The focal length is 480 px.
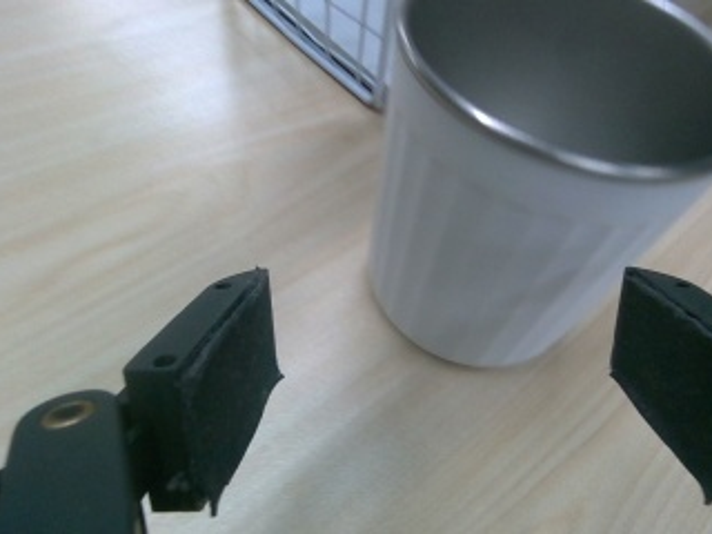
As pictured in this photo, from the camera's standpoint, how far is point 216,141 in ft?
0.73

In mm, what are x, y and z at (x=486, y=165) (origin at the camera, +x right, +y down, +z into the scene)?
(27, -21, 97)

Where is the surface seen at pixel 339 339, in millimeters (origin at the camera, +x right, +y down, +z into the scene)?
(-5, 26, 171)

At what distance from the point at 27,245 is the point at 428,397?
153 mm

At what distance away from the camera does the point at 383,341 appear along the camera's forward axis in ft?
0.57

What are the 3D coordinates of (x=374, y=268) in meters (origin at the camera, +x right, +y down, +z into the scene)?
(0.007, 0.000, 0.171)

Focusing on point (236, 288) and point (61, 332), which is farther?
point (61, 332)

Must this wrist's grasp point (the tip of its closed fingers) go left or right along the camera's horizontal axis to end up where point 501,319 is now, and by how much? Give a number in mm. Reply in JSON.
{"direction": "right", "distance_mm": 23}

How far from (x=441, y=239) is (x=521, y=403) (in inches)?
3.01

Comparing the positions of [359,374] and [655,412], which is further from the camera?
[359,374]

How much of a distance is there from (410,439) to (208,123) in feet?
0.55

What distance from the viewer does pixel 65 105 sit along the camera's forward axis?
0.23m

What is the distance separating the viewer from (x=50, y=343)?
16.2cm

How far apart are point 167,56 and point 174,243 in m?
0.12

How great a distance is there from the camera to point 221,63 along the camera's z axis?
25.4cm

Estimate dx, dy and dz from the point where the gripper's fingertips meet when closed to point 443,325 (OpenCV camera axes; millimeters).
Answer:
(8, 12, 40)

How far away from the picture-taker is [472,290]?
13.2cm

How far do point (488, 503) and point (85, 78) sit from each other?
0.825 feet

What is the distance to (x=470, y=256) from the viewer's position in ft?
0.40

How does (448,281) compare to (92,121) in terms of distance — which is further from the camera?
(92,121)

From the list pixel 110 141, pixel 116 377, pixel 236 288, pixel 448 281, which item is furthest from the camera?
pixel 110 141

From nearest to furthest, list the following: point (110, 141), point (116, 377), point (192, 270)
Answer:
1. point (116, 377)
2. point (192, 270)
3. point (110, 141)

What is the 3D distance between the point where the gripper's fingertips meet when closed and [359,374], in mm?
64

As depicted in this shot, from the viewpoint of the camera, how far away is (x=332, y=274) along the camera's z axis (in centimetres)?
18.7

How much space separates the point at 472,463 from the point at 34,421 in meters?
0.12

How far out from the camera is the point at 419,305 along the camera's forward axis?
15.1 cm

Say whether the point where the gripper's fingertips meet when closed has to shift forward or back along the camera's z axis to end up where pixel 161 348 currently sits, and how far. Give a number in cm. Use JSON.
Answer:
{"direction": "back", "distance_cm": 3.9}
